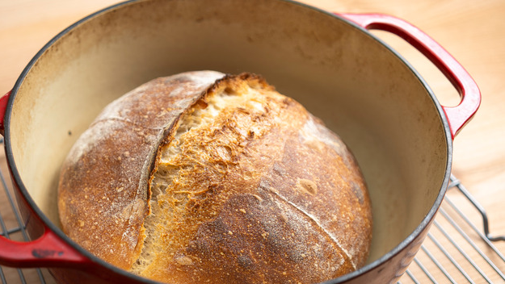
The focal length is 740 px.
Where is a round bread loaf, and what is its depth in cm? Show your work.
Pixel: (216, 187)
Endpoints: (63, 165), (371, 214)
Apparent size = √((371 − 63)² + (214 − 165)²) = 312 px
True size ≈ 19.6 cm
Depth = focal length × true size / apparent size = 740 × 19.6 / 312 = 46.5 cm
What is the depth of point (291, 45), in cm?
57.1
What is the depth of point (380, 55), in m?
0.523
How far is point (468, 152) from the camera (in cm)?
62.0
